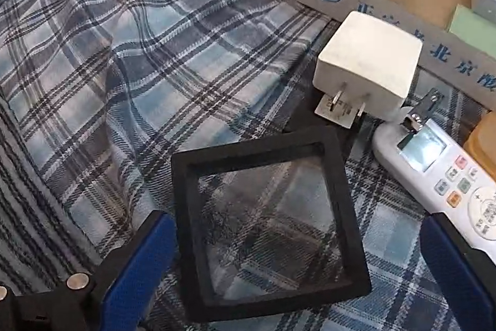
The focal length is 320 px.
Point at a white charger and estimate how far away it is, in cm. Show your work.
Position in the image: (370, 65)
Opposite edges: (321, 52), (411, 82)
Span in the image = √((411 - 321)² + (82 - 52)²) = 95 px
Real span ≈ 4.6 cm
Depth = focal length × real span / span in the image = 320 × 4.6 / 95 = 15.5 cm
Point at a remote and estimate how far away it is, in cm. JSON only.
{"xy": [470, 194], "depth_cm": 14.3}
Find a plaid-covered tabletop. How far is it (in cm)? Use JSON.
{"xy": [97, 47], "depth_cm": 19.0}
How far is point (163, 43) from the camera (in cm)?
19.7
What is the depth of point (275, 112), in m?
0.18
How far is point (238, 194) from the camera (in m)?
0.15
